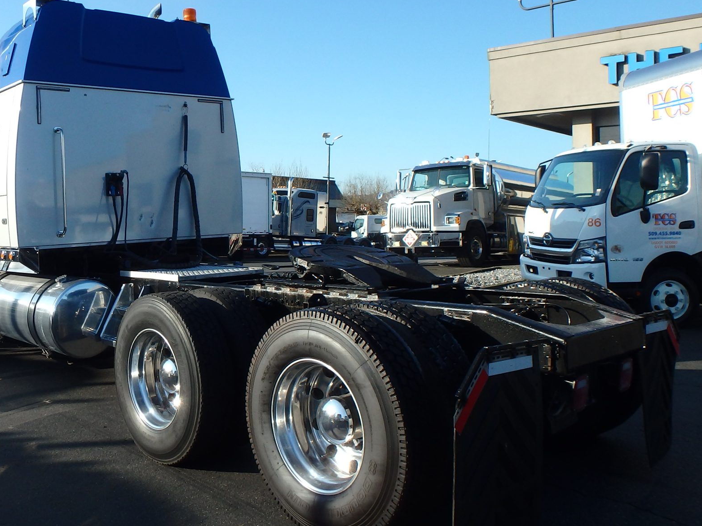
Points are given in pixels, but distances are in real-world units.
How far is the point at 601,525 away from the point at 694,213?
6898mm

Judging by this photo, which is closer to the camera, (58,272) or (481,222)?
(58,272)

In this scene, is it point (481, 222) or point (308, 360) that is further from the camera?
point (481, 222)

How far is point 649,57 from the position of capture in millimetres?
17744

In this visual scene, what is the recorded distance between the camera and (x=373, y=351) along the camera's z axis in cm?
327

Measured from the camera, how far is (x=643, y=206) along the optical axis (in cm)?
964

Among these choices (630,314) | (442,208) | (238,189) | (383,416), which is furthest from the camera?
(442,208)

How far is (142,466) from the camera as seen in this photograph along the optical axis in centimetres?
452

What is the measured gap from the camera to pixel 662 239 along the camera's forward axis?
9.65m

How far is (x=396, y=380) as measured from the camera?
10.5ft

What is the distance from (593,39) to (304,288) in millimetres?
16618

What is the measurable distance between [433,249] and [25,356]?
518 inches

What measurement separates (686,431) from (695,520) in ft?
5.36

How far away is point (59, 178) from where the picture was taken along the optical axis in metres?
6.18

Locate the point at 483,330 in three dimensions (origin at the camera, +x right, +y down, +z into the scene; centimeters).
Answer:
(67, 34, 389)

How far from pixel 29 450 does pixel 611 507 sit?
3566 millimetres

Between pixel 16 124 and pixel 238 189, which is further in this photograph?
pixel 238 189

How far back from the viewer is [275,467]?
149 inches

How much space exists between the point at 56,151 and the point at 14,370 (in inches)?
96.0

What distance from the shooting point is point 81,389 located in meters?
6.37

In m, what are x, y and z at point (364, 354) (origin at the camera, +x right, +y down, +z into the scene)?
(0.05, 0.40, 3.28)

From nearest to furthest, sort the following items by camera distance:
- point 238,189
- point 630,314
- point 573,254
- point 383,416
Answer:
point 383,416
point 630,314
point 238,189
point 573,254

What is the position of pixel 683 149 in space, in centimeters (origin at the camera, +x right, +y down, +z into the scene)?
(422, -148, 973)
